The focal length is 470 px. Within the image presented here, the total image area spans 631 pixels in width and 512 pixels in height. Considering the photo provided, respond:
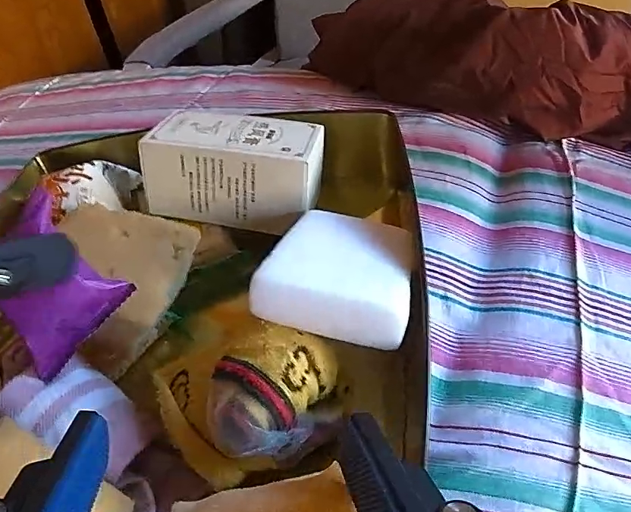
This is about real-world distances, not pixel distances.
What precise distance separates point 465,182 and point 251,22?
912 millimetres

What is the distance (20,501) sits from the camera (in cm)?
6.6

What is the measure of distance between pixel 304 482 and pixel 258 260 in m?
0.158

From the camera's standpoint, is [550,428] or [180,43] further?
[180,43]

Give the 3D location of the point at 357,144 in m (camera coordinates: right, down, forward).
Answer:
(0.029, -0.073, 0.301)

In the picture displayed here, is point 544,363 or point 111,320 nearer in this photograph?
point 111,320

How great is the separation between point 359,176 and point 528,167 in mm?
135

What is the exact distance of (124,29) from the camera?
1134mm

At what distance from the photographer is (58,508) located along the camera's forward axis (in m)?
0.069

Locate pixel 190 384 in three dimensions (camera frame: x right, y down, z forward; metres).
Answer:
(-0.047, 0.050, 0.171)

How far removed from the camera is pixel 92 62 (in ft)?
3.540

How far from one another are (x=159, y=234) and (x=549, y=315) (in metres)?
0.205

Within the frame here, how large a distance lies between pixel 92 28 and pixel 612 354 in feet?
4.267

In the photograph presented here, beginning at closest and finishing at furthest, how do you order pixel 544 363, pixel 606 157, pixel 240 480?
pixel 240 480 < pixel 544 363 < pixel 606 157

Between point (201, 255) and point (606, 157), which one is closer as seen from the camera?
point (201, 255)

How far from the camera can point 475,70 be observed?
0.312m

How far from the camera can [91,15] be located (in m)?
1.030

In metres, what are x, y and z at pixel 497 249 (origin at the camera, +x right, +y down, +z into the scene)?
(0.113, -0.006, 0.274)

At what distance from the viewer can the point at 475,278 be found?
0.260 metres

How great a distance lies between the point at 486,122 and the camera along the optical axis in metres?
0.371

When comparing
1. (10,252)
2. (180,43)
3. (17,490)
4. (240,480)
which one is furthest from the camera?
(180,43)

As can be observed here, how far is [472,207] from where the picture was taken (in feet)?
0.985

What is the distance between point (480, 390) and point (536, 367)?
0.107 feet
